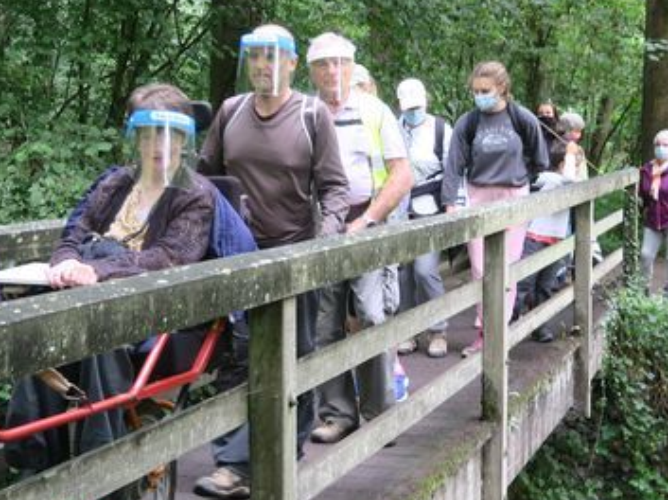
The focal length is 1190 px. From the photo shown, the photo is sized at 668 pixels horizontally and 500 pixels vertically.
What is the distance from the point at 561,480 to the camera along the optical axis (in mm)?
9242

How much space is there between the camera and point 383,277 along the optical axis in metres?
5.79

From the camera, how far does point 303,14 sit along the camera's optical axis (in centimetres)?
1102

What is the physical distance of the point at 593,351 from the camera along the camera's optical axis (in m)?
8.36

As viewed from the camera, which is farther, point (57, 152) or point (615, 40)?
point (615, 40)

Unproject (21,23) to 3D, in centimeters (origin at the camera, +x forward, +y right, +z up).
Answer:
(912, -243, 176)

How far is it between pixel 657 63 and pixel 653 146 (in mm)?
1284

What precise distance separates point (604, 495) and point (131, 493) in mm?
6293

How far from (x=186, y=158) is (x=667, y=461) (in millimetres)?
6630

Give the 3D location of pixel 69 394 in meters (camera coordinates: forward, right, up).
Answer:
(3.40, -0.77, -0.42)

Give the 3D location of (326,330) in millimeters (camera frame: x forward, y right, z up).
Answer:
(5266, -35, -354)

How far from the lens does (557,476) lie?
9.24m

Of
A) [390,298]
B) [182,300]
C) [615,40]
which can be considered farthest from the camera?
[615,40]

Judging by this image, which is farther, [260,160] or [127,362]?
[260,160]

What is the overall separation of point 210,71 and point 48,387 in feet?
26.0

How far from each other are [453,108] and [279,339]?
30.4 feet

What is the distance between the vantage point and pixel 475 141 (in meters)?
7.42

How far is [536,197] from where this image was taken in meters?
6.11

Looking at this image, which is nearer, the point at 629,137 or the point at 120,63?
the point at 120,63

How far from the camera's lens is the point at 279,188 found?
4.76 metres

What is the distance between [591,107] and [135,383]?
20358mm

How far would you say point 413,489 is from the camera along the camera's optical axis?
4467 millimetres

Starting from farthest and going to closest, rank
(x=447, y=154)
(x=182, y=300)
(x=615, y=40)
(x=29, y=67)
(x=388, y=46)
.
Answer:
(x=615, y=40)
(x=388, y=46)
(x=29, y=67)
(x=447, y=154)
(x=182, y=300)
